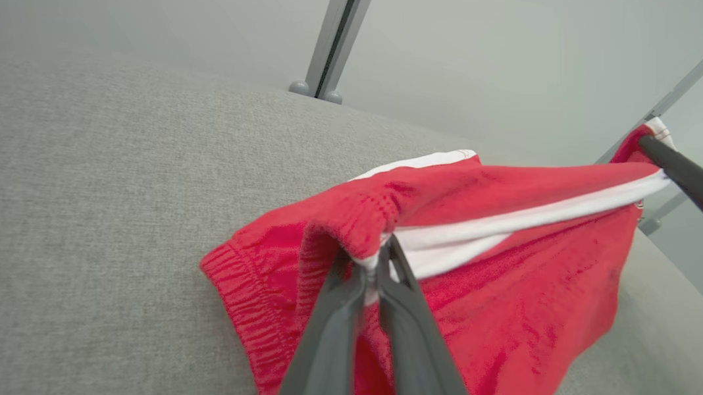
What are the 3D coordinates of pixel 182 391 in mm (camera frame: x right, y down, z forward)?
(-65, 75, 123)

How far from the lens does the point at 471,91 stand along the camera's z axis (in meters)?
0.77

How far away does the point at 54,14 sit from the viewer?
0.51 meters

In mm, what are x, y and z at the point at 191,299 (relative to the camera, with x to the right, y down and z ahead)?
(-72, 47, 149)

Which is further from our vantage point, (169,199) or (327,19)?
(327,19)

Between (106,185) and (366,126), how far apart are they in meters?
0.24

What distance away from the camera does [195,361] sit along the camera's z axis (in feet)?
0.43

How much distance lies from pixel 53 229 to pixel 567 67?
3.224 ft

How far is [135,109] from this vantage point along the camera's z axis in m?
0.23

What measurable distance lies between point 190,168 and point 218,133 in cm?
4.8

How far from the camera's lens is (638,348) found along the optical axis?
0.833ft

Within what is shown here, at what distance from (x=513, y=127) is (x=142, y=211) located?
93.2 cm

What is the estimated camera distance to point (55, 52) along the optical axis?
25.3 cm

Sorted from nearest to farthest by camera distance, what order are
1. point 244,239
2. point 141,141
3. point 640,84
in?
point 244,239
point 141,141
point 640,84

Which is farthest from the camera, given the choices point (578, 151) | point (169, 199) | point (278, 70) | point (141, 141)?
point (578, 151)

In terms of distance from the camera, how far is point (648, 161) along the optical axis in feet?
0.77

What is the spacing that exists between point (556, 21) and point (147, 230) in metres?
0.86

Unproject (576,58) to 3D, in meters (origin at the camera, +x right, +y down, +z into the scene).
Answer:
(0.559, -0.348, 0.760)

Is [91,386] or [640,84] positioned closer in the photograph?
[91,386]

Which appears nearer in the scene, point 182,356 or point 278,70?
point 182,356

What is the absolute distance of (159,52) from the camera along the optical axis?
1.895ft

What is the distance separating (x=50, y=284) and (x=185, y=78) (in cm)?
21.8

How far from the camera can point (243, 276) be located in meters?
0.15
